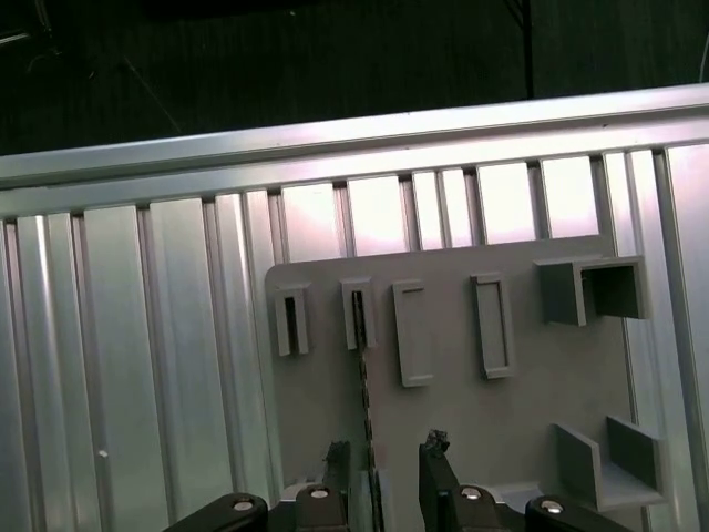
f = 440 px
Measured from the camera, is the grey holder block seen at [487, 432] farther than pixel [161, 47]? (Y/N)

N.

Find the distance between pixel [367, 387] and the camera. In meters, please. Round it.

0.25 meters.

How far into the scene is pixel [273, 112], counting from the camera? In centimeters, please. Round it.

107 centimeters.

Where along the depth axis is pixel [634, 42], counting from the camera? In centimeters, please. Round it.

110 centimeters.

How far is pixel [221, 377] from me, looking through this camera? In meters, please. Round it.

0.26 meters.

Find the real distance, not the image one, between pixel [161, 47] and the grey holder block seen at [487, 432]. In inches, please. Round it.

46 inches.

